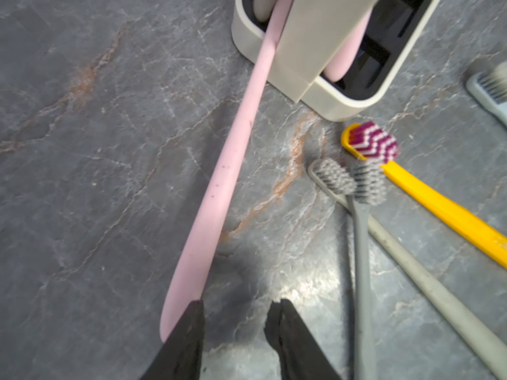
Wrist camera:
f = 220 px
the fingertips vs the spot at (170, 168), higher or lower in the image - Lower
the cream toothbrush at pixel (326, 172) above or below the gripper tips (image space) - Above
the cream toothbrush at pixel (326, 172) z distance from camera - 0.102 meters
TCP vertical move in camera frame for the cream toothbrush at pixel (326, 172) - Up
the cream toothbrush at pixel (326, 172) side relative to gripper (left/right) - Right
